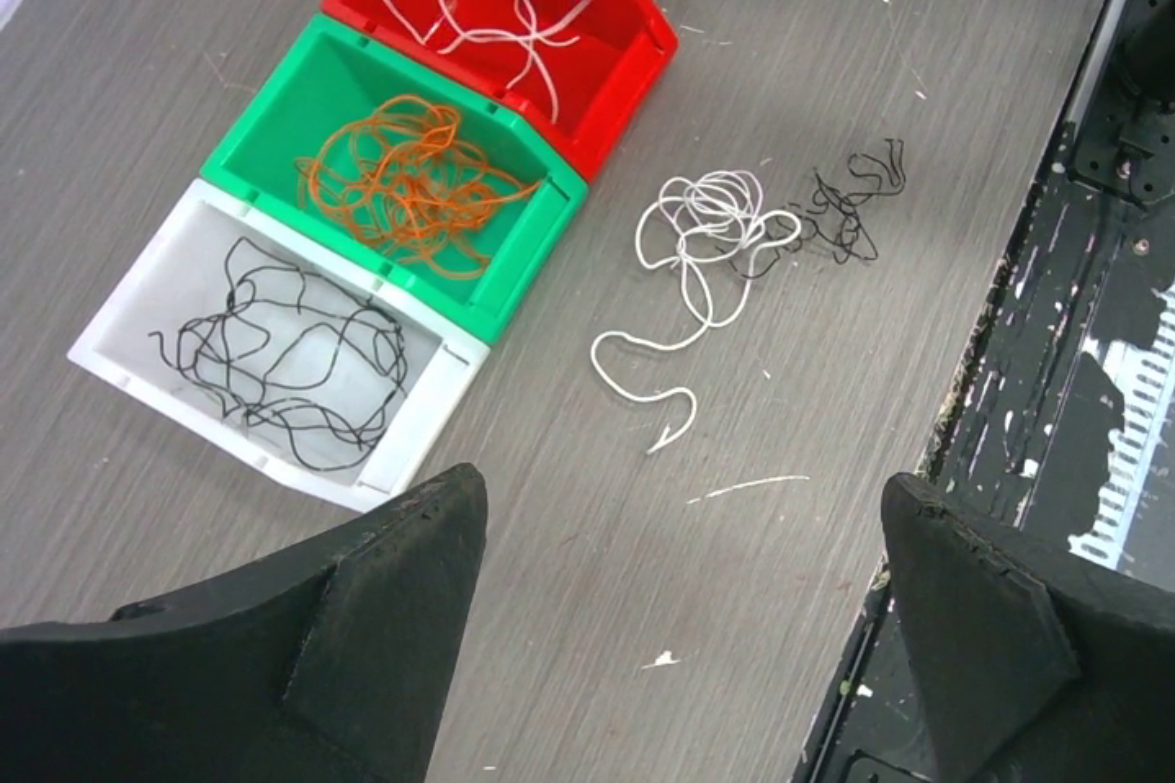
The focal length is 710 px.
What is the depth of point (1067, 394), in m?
0.466
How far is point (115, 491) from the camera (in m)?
0.441
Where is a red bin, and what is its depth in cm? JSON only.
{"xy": [608, 51], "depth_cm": 49.7}
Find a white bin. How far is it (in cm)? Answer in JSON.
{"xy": [175, 288], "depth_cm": 40.1}
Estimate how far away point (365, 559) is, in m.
0.095
